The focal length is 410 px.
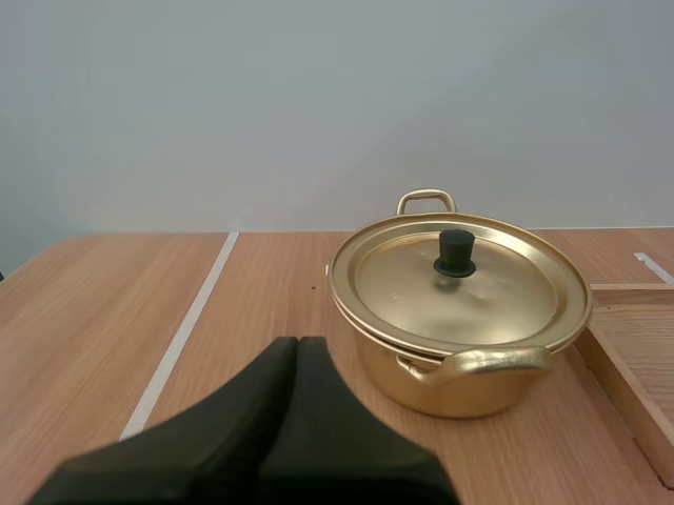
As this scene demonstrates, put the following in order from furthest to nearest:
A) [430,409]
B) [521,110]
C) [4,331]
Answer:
1. [521,110]
2. [4,331]
3. [430,409]

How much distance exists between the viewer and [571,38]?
1.240 feet

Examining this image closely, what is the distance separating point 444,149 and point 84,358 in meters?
0.39

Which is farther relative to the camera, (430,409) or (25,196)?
(25,196)

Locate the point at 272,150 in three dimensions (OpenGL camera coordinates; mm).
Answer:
(-78, 109, -445)

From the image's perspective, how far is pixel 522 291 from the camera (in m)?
0.26

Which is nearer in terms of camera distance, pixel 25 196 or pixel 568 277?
pixel 568 277

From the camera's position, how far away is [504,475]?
0.23 meters

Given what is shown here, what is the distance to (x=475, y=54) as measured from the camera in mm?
387

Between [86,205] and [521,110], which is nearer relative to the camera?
[521,110]

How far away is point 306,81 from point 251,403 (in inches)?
15.16

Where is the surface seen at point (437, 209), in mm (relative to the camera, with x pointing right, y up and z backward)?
(108, 49, -478)

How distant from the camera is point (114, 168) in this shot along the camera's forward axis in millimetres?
460

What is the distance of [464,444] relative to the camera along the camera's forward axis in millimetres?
247

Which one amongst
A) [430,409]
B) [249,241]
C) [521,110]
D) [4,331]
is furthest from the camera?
[249,241]

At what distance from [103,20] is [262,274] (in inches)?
11.10

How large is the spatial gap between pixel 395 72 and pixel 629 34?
216mm

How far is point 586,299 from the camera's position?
0.25m

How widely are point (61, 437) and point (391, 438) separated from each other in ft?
0.93

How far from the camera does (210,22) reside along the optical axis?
379mm

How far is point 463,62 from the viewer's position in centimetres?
39.2

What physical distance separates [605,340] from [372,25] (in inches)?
12.92

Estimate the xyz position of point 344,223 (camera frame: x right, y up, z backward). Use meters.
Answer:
(0.000, 0.033, -0.491)
